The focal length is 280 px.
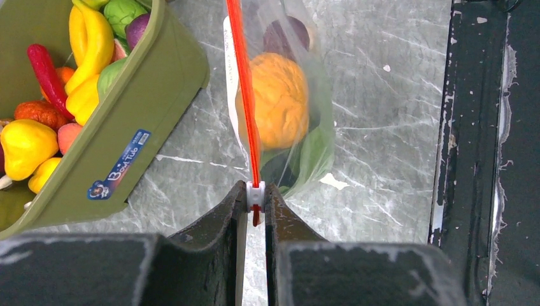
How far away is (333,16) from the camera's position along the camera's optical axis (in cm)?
42.3

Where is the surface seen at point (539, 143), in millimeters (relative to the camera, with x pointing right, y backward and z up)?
(312, -315, 13)

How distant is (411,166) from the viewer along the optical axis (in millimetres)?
355

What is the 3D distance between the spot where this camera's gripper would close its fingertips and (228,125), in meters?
0.305

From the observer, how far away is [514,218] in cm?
30.9

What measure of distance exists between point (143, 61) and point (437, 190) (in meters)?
0.390

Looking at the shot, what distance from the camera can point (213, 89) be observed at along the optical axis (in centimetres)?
46.2

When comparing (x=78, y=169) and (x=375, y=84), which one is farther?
(x=375, y=84)

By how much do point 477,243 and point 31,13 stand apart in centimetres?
69.6

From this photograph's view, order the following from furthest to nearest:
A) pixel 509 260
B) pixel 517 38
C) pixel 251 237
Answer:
pixel 517 38
pixel 509 260
pixel 251 237

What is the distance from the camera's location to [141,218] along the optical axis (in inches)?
18.03

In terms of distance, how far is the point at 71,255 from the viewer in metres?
0.033

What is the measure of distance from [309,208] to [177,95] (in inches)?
9.98

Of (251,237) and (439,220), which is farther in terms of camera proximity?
(439,220)

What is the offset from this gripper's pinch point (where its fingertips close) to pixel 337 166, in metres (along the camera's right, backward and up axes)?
(0.101, -0.231, 0.002)

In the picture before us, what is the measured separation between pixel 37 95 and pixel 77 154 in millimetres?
277

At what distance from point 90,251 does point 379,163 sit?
37.4 cm

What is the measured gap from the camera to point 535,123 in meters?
0.319

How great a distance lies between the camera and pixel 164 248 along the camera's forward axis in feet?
0.111

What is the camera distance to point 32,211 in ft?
1.005

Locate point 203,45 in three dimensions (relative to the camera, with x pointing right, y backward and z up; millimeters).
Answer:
(-117, -485, 193)

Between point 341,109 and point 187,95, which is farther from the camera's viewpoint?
point 187,95

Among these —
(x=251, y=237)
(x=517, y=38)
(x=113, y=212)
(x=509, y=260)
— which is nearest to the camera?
(x=251, y=237)

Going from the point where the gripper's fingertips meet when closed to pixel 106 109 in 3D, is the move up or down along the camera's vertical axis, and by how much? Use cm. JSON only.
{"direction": "up", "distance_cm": 6.8}

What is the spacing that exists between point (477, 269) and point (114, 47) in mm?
603

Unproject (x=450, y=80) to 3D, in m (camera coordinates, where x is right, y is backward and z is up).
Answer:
(0.238, -0.358, 0.097)

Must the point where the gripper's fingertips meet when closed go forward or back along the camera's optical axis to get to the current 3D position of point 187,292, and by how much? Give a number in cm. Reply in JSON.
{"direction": "back", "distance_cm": 11.0}
